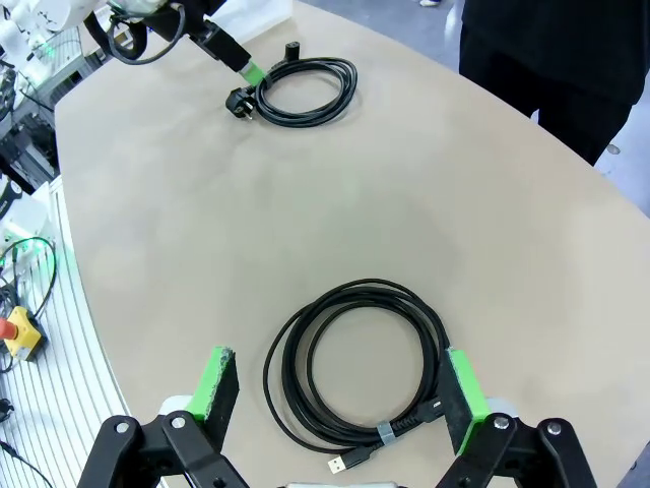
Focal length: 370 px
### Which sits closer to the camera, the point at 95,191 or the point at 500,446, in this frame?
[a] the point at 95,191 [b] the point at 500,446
[b]

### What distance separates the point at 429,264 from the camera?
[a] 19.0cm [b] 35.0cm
[b]

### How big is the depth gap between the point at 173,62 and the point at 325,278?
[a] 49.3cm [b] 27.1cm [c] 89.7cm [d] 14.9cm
[b]

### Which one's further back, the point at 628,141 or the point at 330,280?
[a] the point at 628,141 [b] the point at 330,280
[a]

